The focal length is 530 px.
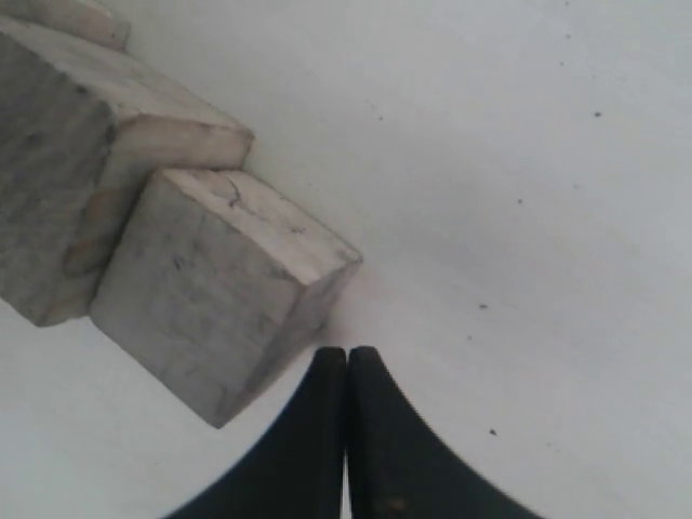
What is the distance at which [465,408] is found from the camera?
0.131 metres

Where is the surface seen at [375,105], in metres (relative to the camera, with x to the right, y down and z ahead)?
(0.008, -0.033, 0.131)

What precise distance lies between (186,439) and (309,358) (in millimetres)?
51

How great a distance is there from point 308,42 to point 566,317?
9.0 centimetres

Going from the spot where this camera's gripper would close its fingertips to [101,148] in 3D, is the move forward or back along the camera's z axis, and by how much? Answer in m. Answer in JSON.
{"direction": "back", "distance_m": 0.022}

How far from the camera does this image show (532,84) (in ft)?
0.388

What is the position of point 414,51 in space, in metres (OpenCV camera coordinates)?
(0.017, -0.044, 0.126)

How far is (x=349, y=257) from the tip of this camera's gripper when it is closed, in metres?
0.028

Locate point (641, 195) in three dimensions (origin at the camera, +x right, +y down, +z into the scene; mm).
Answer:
(63, -9, 114)

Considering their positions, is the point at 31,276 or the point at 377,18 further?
the point at 377,18

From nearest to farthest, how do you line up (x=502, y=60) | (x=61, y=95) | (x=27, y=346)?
(x=61, y=95)
(x=502, y=60)
(x=27, y=346)

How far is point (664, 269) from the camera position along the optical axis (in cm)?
11.4

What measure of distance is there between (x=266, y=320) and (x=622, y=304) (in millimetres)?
77

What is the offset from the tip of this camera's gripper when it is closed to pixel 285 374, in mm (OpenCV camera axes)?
(-15, 5, 26)

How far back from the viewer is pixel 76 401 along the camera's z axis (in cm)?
17.6

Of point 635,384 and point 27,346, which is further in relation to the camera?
point 27,346

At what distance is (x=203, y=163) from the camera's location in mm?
126

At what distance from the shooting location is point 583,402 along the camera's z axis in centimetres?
12.2

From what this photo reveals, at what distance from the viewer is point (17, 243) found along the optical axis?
0.351 ft

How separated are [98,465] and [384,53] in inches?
6.14

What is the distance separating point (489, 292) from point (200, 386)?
0.068 metres

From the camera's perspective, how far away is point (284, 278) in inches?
3.96

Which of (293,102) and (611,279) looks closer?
(611,279)

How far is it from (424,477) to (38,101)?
94 millimetres

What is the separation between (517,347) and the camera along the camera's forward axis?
12.5 centimetres

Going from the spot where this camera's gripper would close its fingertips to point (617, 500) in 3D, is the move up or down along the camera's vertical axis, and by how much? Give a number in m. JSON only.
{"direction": "down", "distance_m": 0.027}

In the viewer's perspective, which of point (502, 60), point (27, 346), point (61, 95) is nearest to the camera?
point (61, 95)
